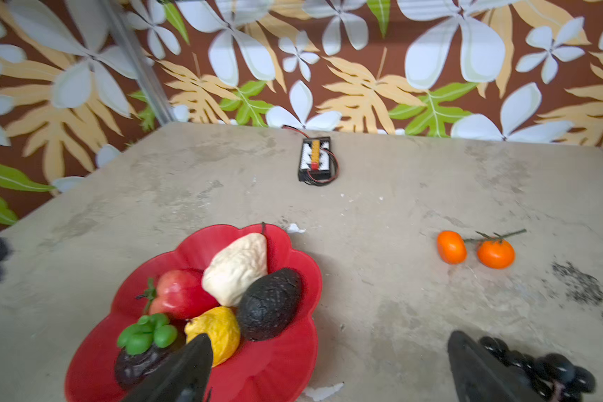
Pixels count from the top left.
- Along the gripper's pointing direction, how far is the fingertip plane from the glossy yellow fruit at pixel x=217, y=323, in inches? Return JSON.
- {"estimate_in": 4.5}
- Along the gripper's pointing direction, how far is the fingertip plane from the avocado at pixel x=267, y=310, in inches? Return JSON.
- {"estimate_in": 4.7}
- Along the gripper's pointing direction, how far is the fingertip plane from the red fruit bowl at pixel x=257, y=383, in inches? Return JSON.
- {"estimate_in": 3.2}
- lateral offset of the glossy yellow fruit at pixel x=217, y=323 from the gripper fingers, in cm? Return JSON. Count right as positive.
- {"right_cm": -11.5}
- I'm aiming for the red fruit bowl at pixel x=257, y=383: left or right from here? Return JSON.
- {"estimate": "left"}
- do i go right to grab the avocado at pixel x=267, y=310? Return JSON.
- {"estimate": false}
